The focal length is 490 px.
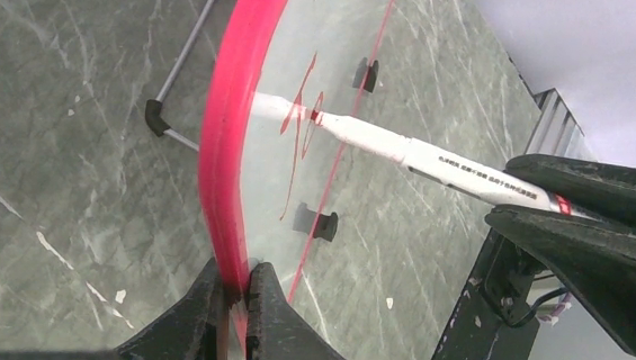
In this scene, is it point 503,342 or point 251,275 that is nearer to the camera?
point 251,275

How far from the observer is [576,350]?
2.083 ft

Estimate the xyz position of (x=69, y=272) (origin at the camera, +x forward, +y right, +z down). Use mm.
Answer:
(272, -149, 55)

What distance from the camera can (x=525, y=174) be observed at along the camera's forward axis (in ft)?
0.499

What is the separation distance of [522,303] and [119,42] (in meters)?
0.492

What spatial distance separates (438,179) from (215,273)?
0.237 feet

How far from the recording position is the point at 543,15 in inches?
28.02

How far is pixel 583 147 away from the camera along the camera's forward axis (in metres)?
0.787

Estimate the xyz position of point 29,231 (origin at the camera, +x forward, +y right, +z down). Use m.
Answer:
(0.264, -0.168, 0.029)

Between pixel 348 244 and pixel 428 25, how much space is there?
306 mm

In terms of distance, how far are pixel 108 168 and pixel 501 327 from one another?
438mm

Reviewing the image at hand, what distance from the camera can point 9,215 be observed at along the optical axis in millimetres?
259

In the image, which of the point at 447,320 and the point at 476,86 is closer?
the point at 447,320

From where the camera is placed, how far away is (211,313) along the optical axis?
0.095 m

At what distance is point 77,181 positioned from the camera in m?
0.288

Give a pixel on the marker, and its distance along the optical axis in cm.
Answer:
[395,147], 15.0 cm

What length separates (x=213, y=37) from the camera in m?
0.383

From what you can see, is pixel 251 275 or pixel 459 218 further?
pixel 459 218
